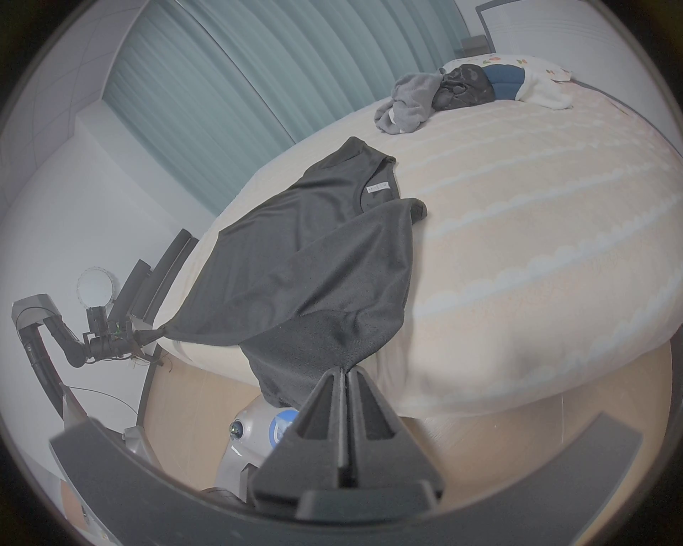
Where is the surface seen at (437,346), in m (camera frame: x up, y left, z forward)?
(-0.052, -0.069, 0.118)

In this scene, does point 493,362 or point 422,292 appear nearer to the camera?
point 493,362

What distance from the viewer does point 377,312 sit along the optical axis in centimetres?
13.9

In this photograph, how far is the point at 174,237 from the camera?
5.947 feet

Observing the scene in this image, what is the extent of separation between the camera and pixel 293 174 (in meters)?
0.58

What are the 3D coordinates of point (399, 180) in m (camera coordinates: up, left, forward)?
(0.138, -0.087, 0.250)

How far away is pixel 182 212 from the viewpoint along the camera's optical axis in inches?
74.29

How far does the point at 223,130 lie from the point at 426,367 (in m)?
2.29

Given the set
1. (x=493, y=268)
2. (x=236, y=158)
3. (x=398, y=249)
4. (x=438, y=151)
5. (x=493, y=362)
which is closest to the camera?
(x=493, y=362)

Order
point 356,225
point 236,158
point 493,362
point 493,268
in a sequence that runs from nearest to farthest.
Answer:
point 493,362, point 493,268, point 356,225, point 236,158

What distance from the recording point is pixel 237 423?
1.064 feet

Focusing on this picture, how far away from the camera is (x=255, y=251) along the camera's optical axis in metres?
0.34

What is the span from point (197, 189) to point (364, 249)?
2856 mm

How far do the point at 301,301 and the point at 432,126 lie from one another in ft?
1.47

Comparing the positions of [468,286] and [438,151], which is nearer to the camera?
[468,286]

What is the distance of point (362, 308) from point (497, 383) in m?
0.12

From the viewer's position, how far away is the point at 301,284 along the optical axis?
0.21 metres

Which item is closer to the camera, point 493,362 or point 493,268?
point 493,362

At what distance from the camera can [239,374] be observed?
9.20 inches

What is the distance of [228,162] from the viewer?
5.412 ft

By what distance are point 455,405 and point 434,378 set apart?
1.24 inches

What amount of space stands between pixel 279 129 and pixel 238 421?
1.95 m

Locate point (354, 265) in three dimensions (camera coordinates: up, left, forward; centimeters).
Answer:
(0.8, -1.3, 18.2)
